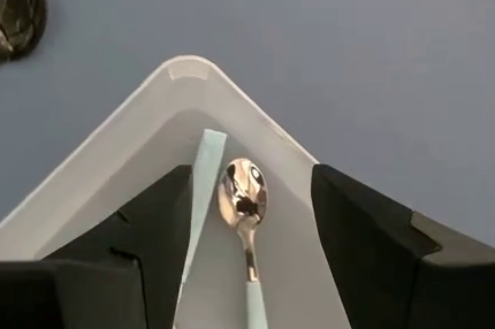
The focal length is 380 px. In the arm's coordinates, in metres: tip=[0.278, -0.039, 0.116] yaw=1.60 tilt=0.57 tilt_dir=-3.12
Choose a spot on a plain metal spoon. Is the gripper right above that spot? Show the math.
Plain metal spoon: pixel (242, 186)
Where the gripper would land: (243, 194)
Gap right in the picture ≈ -0.001 m
Gap up in the picture ≈ 0.005 m
Picture right, in the arm's axes = (cos(yaw), sin(yaw)) = (cos(1.60), sin(1.60)) = (-0.029, 1.000)
Picture up, in the arm's axes = (-sin(yaw), cos(yaw)) = (-1.000, -0.029)
Move = gap right × picture right + gap up × picture up = -0.001 × (-0.029, 1.000) + 0.005 × (-1.000, -0.029) = (-0.005, -0.001) m
Goal = tip + move = (0.278, -0.039) + (-0.005, -0.001) = (0.273, -0.040) m
Distance to move = √((-0.005)² + (-0.001)²) = 0.005 m
Lined up (within 0.02 m)? 0.005 < 0.02, so yes
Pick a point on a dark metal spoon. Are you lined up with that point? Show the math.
Dark metal spoon: pixel (16, 13)
Where the gripper would land: (243, 194)
Gap right in the picture ≈ -0.140 m
Gap up in the picture ≈ 0.109 m
Picture right, in the arm's axes = (cos(yaw), sin(yaw)) = (cos(1.60), sin(1.60)) = (-0.029, 1.000)
Picture up, in the arm's axes = (-sin(yaw), cos(yaw)) = (-1.000, -0.029)
Move = gap right × picture right + gap up × picture up = -0.140 × (-0.029, 1.000) + 0.109 × (-1.000, -0.029) = (-0.105, -0.143) m
Goal = tip + move = (0.278, -0.039) + (-0.105, -0.143) = (0.173, -0.182) m
Distance to move = √((-0.105)² + (-0.143)²) = 0.177 m
Lined up (within 0.02 m)? 0.177 ≥ 0.02, so no
